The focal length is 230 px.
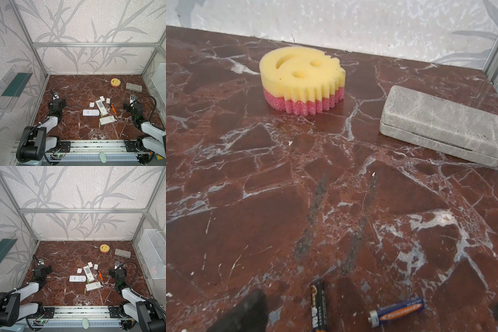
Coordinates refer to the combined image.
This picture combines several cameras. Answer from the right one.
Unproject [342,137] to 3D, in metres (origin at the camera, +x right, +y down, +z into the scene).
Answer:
(0.016, -0.032, 0.292)

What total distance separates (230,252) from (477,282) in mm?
209

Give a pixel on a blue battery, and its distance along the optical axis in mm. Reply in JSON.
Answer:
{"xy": [396, 312], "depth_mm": 164}

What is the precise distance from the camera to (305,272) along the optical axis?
0.19m

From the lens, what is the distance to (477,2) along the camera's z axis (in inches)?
15.42

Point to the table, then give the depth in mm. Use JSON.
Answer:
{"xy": [271, 161], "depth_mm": 267}

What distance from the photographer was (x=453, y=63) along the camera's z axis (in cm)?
47.1

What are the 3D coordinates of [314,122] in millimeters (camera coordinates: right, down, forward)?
(-19, -51, 308)

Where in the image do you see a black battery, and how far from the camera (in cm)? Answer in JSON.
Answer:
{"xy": [319, 318], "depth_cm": 16.4}

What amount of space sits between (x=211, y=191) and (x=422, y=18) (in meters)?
0.44

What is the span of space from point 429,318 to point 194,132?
0.29 meters

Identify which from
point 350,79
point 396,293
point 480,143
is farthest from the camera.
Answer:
point 350,79

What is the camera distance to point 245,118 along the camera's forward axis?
0.31 meters

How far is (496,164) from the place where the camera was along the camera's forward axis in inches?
10.13

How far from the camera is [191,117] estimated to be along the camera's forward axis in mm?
308

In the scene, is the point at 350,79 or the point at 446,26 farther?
the point at 446,26

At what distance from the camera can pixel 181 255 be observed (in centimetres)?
20.6

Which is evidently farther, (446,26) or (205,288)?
(446,26)

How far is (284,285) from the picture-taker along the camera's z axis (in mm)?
188

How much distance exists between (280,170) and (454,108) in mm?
227
